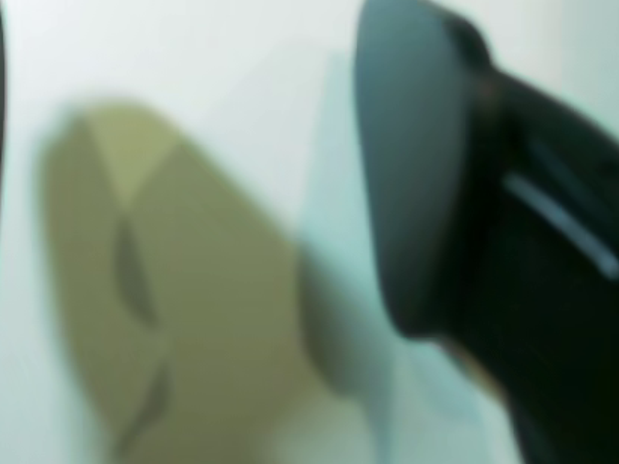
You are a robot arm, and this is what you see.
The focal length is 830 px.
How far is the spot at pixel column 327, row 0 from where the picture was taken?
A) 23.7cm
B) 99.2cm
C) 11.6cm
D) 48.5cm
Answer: C
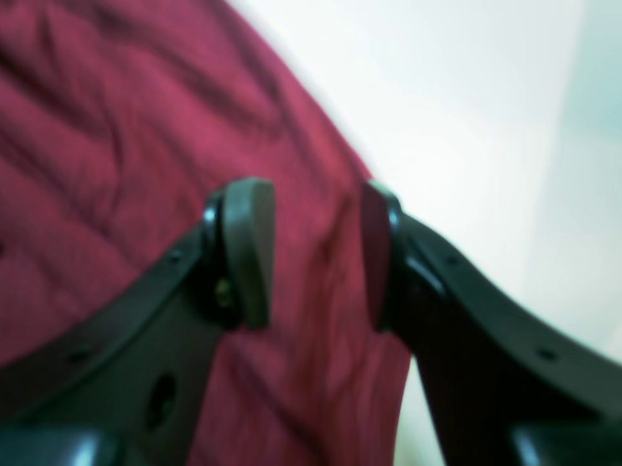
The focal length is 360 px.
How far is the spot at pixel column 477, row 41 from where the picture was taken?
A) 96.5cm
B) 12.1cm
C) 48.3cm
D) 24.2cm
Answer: D
